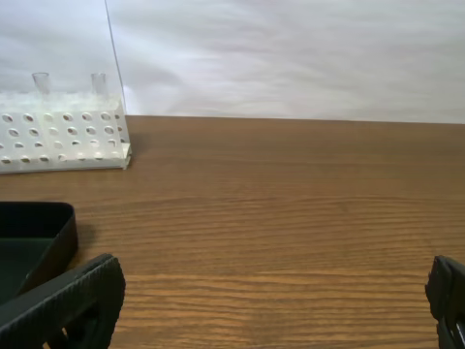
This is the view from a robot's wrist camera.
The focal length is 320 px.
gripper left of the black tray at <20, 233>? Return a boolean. False
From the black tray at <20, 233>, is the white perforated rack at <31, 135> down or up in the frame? up
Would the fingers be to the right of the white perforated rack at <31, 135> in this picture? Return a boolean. True
